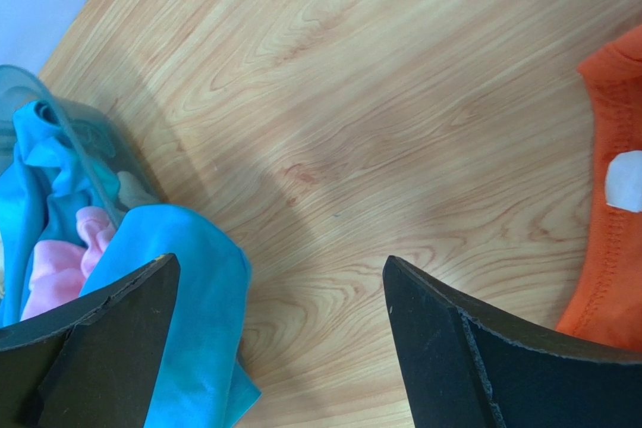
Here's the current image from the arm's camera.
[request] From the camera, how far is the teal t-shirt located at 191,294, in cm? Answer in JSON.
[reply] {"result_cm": 19.0}
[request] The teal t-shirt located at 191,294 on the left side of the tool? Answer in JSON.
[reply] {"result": true}
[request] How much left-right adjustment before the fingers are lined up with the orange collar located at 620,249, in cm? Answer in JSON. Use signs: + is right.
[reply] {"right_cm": 15.9}
